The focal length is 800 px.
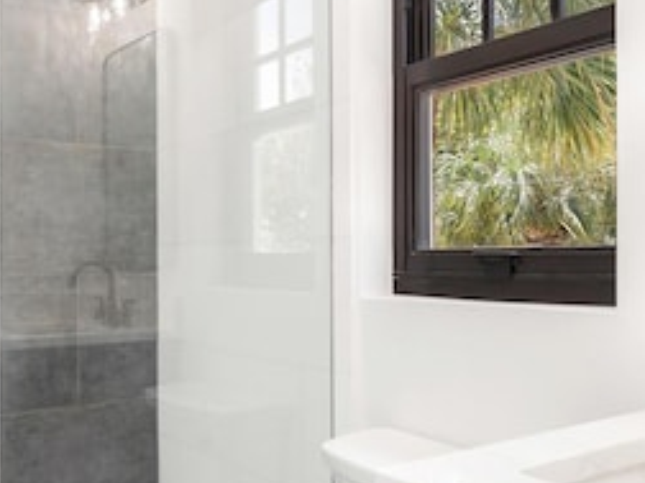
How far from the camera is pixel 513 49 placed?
5.19 feet

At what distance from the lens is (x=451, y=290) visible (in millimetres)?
1693

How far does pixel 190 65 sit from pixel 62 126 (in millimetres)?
325

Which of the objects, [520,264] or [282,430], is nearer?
[520,264]

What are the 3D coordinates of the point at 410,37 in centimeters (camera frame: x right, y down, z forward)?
(20, -47, 183)

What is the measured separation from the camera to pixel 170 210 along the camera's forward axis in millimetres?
1743

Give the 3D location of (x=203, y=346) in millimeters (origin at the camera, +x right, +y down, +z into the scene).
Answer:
(-267, 237, 1798)

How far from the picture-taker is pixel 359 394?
181 centimetres

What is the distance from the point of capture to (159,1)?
5.68ft

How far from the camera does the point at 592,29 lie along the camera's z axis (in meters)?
1.42

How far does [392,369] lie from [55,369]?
27.8 inches

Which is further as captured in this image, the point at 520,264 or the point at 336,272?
the point at 336,272

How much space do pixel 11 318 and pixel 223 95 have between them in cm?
66

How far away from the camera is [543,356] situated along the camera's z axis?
4.52 ft

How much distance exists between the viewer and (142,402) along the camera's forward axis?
177 centimetres

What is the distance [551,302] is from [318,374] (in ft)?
2.03

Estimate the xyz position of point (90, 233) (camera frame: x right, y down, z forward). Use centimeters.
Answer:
(-48, -2, 165)

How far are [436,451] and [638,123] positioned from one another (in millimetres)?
718

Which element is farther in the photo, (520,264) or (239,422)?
(239,422)

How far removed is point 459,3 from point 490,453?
3.78 feet

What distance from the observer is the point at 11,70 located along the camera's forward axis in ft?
5.19
